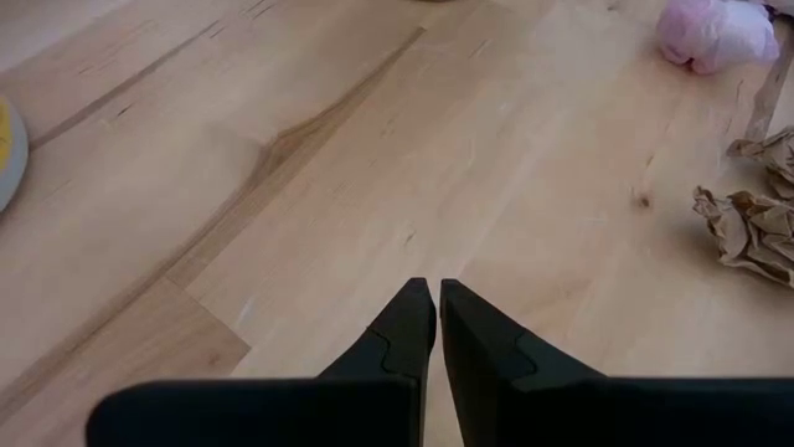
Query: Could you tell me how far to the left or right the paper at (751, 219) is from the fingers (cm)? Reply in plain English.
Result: The sideways correction needed to align the end effector with the paper at (751, 219) is 12.8 centimeters to the right.
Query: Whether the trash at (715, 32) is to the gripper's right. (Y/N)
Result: Y.
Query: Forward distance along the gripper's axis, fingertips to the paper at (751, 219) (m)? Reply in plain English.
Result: For the fingertips to be even with the paper at (751, 219), the arm must advance 0.053 meters.
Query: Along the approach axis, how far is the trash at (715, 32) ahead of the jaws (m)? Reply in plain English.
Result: Looking down the gripper's axis, the fingertips are behind the trash at (715, 32) by 0.125 meters.
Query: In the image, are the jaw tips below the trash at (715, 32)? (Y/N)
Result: Y.
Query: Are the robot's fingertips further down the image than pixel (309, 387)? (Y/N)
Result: N.
